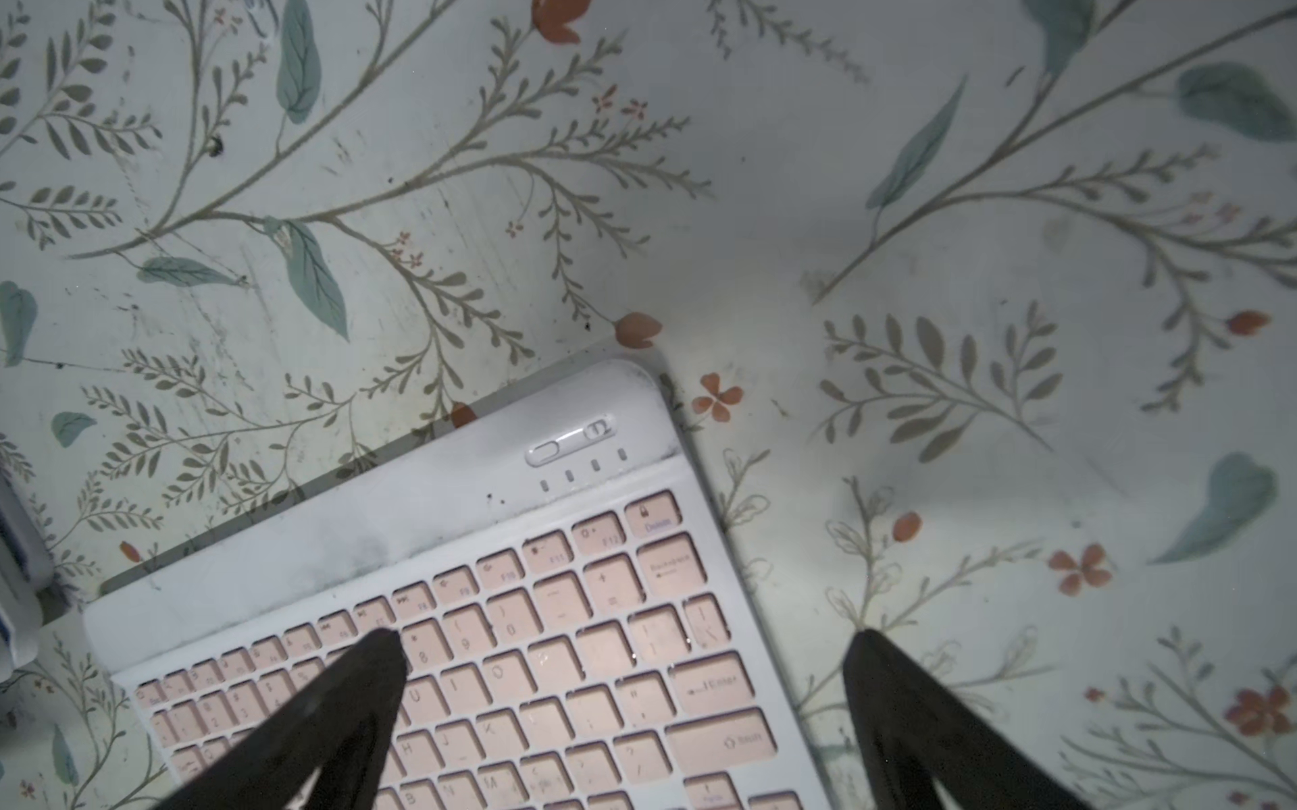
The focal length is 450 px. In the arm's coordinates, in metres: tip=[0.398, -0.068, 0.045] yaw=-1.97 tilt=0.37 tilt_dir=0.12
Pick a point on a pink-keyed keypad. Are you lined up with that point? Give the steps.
Pink-keyed keypad: pixel (531, 630)
Where the gripper would land: (654, 572)
Gap right in the image ≈ -0.037 m
Gap up in the image ≈ -0.022 m
Image right, in the arm's axes = (cos(yaw), sin(yaw)) = (cos(-1.97), sin(-1.97)) = (-0.389, -0.921)
Image up, in the arm's axes = (-sin(yaw), cos(yaw)) = (0.921, -0.389)
Move = gap right * image right + gap up * image up = -0.037 * (-0.389, -0.921) + (-0.022) * (0.921, -0.389) = (-0.006, 0.043) m
Goal = tip + move = (0.398, -0.068) + (-0.006, 0.043) = (0.392, -0.025) m
Distance to move = sqrt((-0.006)^2 + 0.043^2) = 0.043 m
Lined up (within 0.02 m)? 0.043 >= 0.02, so no
